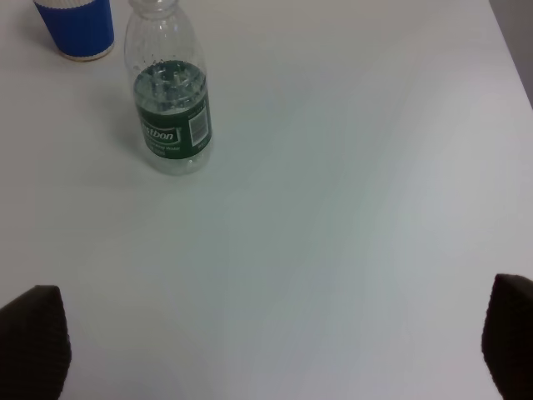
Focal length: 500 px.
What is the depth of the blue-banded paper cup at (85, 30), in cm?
49.2
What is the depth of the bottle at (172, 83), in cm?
38.0
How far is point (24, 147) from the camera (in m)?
0.465
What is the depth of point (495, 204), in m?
0.437
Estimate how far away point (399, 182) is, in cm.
45.0
